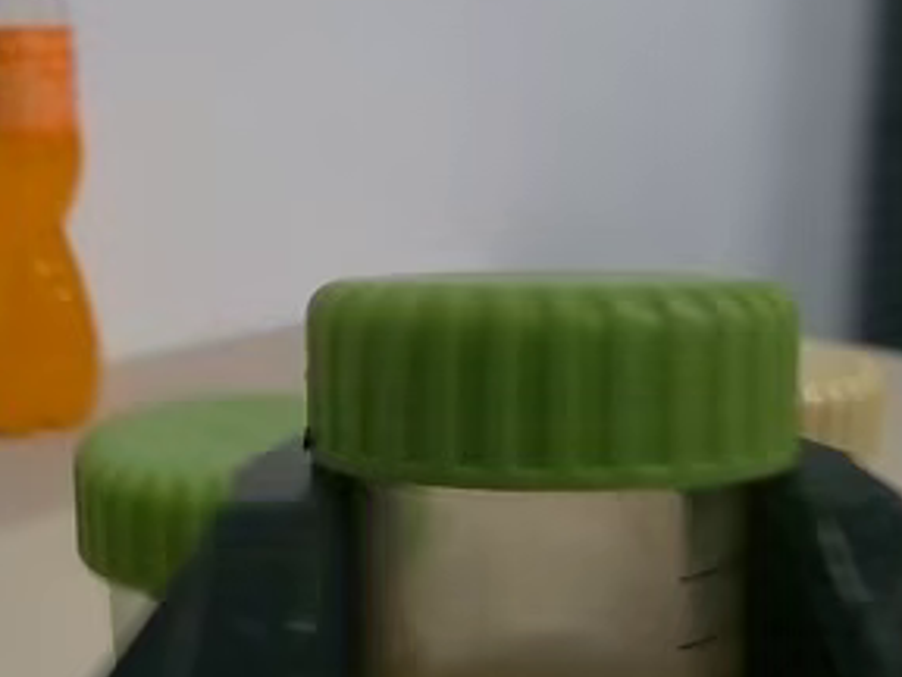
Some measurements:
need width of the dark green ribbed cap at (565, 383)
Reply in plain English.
To grasp the dark green ribbed cap at (565, 383), the gripper must open about 1.3 centimeters.

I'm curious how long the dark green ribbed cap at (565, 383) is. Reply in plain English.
In real life, the dark green ribbed cap at (565, 383) is about 3.4 centimeters long.

